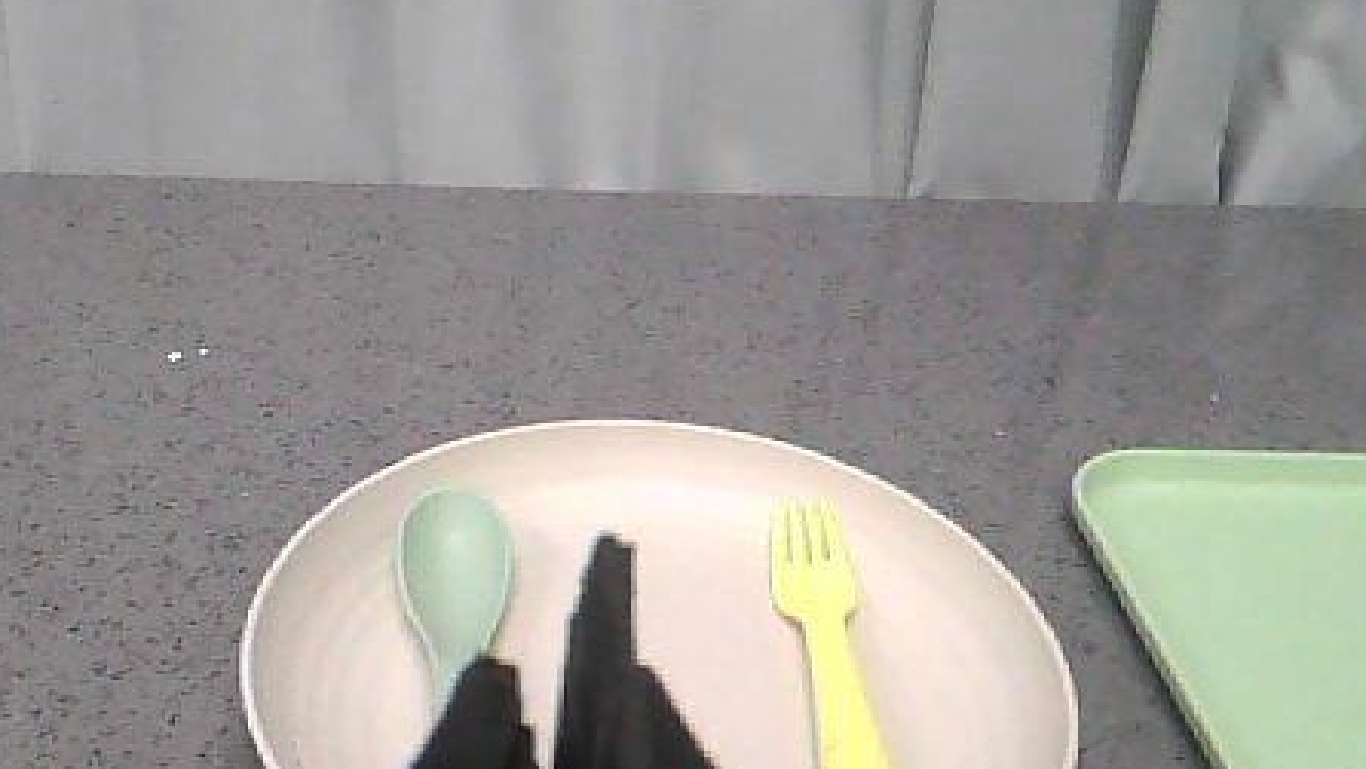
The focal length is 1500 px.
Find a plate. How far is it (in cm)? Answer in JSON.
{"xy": [963, 663], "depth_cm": 43.5}
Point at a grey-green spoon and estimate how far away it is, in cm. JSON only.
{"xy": [454, 540], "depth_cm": 45.6}
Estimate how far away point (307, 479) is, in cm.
52.3
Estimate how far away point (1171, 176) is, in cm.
76.5
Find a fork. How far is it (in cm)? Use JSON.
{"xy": [813, 586], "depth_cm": 46.1}
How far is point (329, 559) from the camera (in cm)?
44.6
